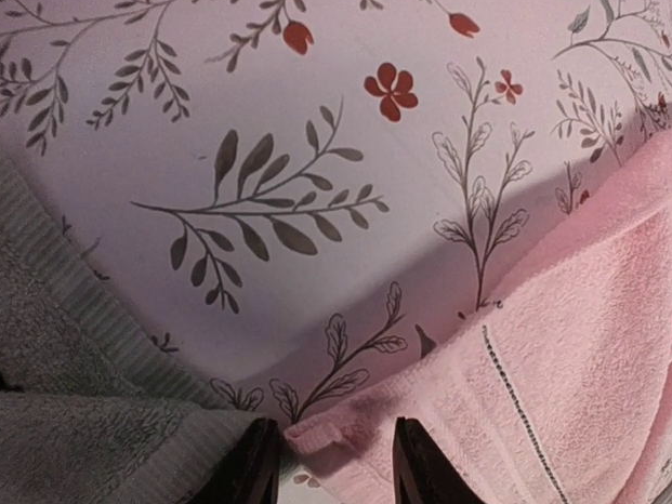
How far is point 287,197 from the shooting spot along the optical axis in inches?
3.76

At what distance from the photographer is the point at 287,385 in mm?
102

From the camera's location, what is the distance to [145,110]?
8.3 centimetres

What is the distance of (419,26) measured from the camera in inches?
3.88

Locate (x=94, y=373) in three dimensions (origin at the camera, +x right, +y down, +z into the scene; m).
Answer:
(-0.066, 0.033, 0.082)

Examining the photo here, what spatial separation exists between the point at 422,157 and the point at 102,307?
3.91 inches

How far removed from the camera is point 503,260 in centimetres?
11.6

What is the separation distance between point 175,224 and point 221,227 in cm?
1.2

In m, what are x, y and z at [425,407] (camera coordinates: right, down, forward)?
(0.028, 0.049, 0.106)

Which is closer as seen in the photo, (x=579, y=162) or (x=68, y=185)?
(x=68, y=185)

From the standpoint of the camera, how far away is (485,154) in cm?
10.9

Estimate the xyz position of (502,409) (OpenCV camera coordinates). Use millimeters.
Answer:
(59, 56, 113)

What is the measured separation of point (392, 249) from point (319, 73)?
0.054 metres

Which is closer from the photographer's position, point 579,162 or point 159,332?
point 159,332

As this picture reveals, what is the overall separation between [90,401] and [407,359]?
0.309 feet

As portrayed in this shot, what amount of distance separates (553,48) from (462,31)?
46 millimetres

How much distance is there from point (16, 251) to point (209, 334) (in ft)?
0.192

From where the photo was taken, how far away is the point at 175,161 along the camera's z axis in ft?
0.285

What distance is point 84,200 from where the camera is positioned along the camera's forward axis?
0.082 meters

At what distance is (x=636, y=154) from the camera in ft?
0.418
